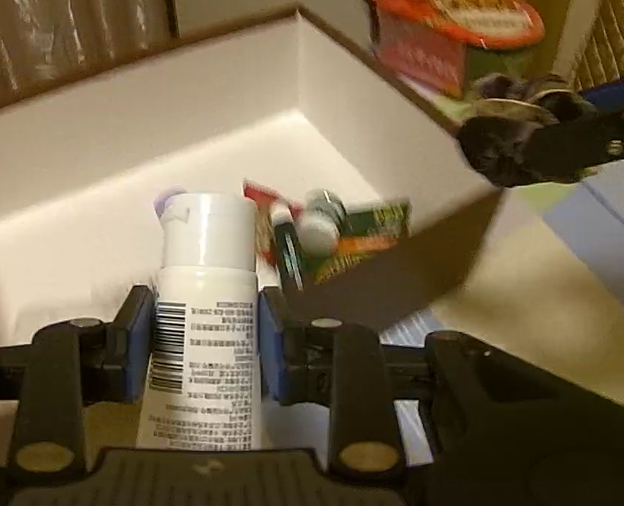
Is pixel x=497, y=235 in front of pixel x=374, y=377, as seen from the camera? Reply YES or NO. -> NO
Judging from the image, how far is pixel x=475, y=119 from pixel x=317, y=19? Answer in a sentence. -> The distance of pixel x=475, y=119 from pixel x=317, y=19 is about 10.9 in.
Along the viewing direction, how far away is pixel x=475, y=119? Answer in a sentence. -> From where the picture was taken, pixel x=475, y=119 is about 8.1 in away.
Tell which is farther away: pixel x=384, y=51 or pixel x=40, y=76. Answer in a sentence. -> Comparing pixel x=40, y=76 and pixel x=384, y=51, the more distant object is pixel x=40, y=76.
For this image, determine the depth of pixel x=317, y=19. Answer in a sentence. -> The depth of pixel x=317, y=19 is 17.1 in.
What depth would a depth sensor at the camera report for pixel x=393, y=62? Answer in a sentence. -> The camera is separated from pixel x=393, y=62 by 22.4 in.
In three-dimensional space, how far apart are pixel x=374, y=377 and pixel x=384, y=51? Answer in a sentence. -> In the real scene, pixel x=374, y=377 and pixel x=384, y=51 are separated by 21.1 in, point to point.
